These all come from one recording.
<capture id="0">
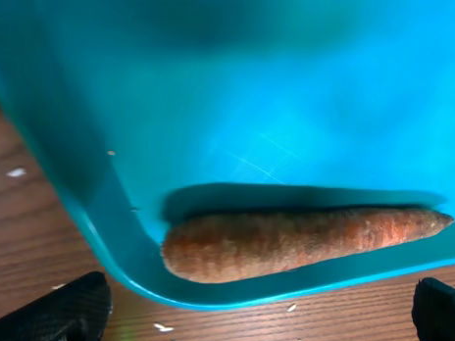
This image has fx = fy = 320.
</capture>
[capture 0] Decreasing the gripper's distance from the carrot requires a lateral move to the right.
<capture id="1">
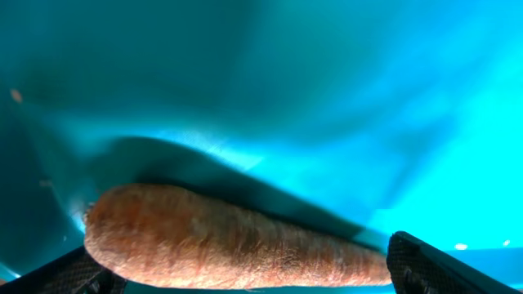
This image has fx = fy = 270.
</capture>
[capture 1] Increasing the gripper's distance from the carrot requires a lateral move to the right.
